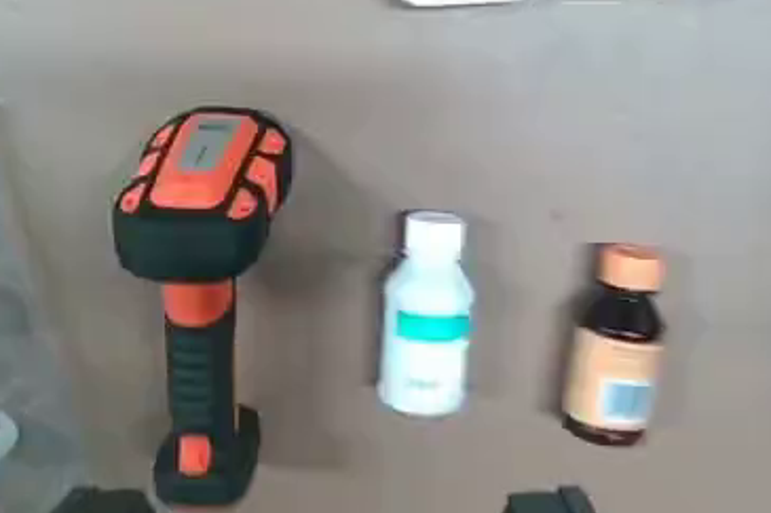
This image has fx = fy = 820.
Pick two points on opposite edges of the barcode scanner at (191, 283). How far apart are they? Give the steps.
True size ≈ 19.7 cm
Opposite edges: (164, 501), (213, 107)
Size in the image = √((213 - 164)² + (501 - 107)²) = 397 px
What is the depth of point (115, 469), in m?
0.490
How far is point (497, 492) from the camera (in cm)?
47.7
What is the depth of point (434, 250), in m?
0.408
